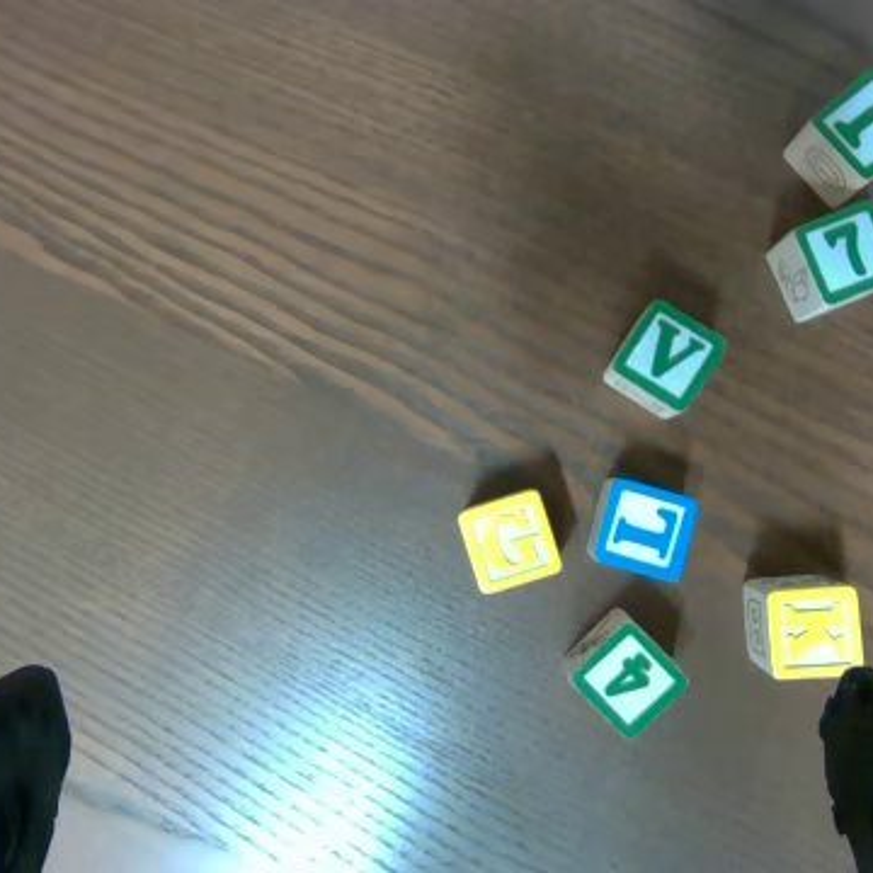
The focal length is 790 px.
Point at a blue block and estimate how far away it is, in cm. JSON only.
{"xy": [643, 525], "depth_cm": 27.1}
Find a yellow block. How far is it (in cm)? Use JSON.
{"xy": [505, 525], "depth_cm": 27.6}
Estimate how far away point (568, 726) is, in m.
0.300
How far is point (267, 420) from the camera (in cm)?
31.6
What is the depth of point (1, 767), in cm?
8.5
